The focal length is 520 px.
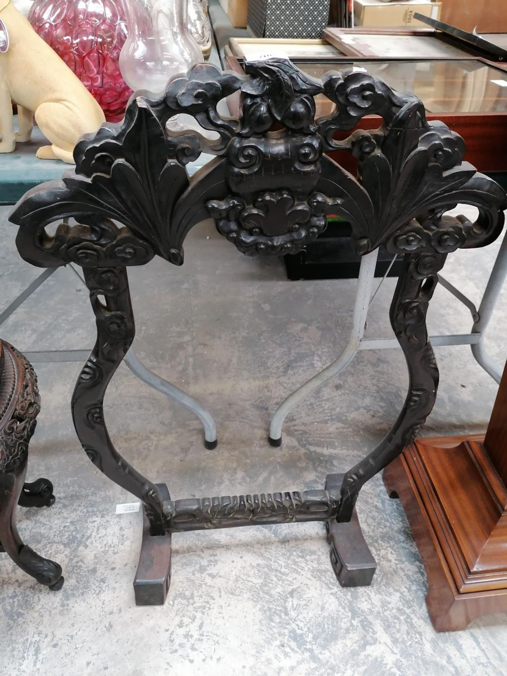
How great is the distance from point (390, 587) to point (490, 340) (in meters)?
1.07

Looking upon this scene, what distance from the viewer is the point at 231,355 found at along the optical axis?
5.88 feet

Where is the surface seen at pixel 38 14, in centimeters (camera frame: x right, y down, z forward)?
(-42, -62, 101)

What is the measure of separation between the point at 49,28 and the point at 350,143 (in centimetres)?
68

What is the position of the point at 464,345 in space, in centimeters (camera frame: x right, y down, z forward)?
(74, 3, 184)

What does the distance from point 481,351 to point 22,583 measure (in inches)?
51.6

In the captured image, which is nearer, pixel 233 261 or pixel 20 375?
pixel 20 375

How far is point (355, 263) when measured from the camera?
7.10 ft

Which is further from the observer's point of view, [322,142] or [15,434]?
[15,434]

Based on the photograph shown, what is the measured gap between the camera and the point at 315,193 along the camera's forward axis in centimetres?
70

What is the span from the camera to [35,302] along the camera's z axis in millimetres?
2029

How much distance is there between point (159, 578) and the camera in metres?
1.08

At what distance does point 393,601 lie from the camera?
112 cm

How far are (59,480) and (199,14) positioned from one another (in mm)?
1302

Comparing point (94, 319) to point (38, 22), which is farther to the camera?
point (94, 319)

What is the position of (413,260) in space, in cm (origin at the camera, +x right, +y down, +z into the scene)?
(25, -12, 81)

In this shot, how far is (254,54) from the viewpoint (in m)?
0.65

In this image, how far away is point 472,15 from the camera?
312 centimetres

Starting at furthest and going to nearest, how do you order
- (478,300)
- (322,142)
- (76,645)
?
(478,300), (76,645), (322,142)

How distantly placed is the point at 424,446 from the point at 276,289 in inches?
40.9

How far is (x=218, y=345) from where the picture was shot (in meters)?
1.83

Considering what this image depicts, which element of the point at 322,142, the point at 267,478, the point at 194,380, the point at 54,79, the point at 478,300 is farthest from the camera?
the point at 478,300

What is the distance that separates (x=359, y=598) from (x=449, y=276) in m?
1.56
